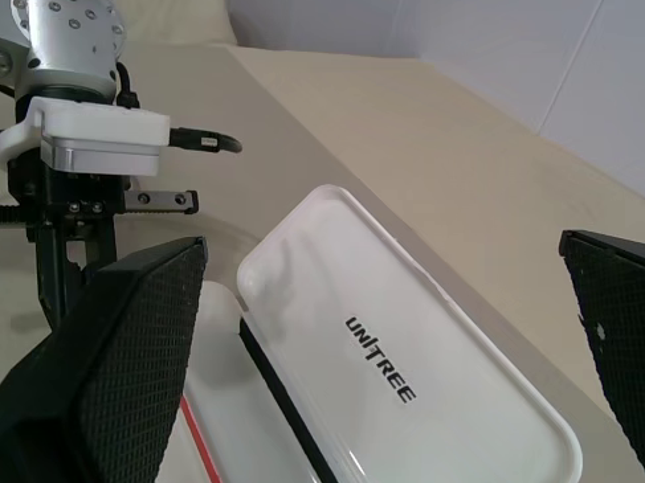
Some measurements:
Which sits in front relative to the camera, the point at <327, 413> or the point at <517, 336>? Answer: point at <327, 413>
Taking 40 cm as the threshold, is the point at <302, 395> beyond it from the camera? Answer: no
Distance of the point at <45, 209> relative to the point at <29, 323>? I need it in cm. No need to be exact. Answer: 7
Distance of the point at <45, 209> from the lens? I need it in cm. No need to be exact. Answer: 24
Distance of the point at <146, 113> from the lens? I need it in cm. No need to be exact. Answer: 22
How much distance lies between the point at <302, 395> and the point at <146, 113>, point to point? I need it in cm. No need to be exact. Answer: 15
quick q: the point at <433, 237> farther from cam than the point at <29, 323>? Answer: yes
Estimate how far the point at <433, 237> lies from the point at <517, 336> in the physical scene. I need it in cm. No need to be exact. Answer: 12
